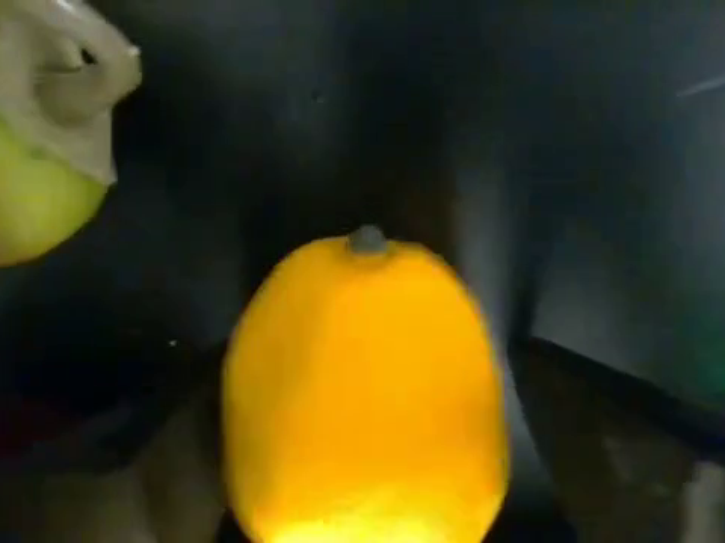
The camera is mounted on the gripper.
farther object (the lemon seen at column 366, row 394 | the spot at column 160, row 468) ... The lemon seen at column 366, row 394.
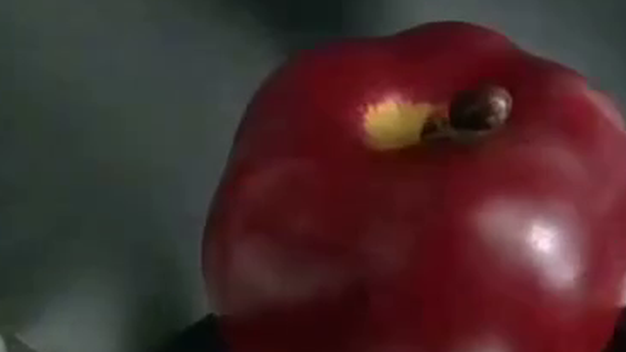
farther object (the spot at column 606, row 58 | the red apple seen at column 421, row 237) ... The spot at column 606, row 58.
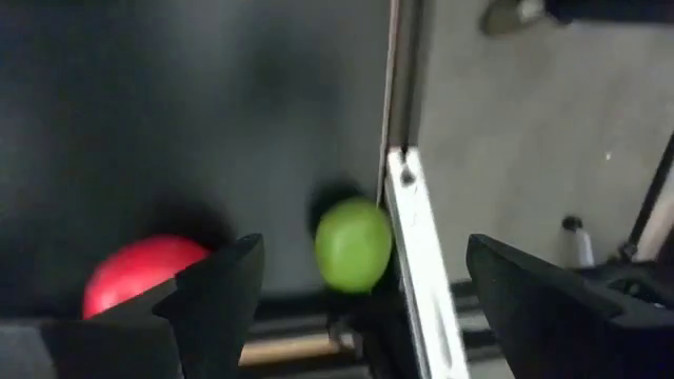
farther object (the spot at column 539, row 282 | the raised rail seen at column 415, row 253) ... The raised rail seen at column 415, row 253.
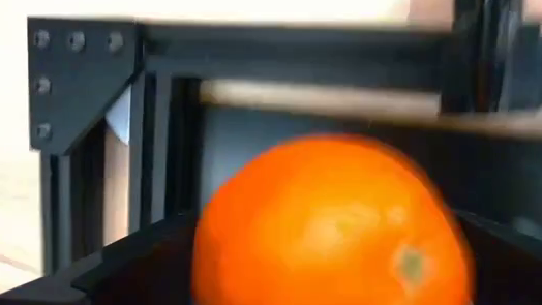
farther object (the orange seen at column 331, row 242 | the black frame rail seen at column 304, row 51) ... The black frame rail.
